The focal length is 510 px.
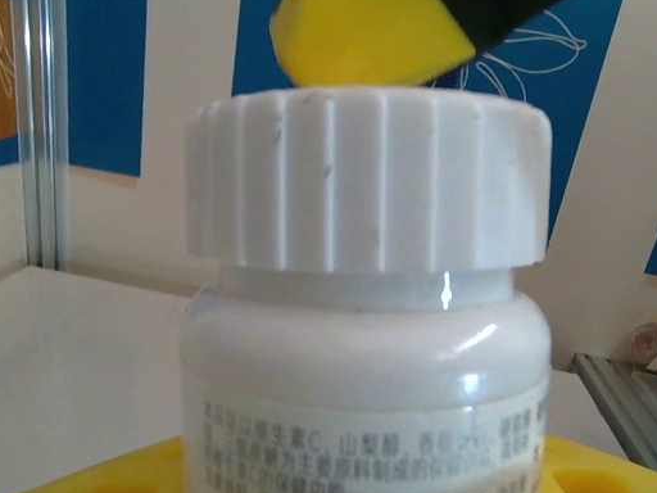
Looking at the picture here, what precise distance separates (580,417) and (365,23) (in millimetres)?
512

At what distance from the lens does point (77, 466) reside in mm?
362

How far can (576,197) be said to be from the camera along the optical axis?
594 mm

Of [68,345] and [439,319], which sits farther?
[68,345]

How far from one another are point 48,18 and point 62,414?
46.3 centimetres

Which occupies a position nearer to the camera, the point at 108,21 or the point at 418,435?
the point at 418,435

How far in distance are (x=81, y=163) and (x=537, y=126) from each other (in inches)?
28.14

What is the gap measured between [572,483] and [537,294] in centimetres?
61.4

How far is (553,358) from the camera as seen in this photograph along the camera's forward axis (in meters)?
0.66

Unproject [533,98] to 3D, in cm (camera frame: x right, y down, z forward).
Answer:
(23.3, -16.8, 56.8)

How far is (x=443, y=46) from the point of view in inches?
5.50

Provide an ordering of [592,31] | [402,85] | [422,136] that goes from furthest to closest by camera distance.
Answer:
[592,31] > [402,85] > [422,136]

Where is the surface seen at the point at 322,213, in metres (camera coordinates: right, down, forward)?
(0.000, -0.003, 0.043)

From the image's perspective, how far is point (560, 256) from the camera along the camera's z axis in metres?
0.62

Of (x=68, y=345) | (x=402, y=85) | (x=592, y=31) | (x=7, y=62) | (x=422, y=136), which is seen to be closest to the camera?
(x=422, y=136)

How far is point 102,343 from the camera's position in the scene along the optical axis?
0.51 meters

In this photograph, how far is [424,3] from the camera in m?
0.14

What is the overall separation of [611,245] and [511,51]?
10.35 inches

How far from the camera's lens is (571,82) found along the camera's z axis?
55.8cm

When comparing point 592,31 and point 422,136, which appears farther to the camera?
point 592,31

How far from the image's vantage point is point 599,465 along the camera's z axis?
0.07 metres

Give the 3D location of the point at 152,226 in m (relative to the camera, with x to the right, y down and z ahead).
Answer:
(-0.234, -0.026, 0.679)
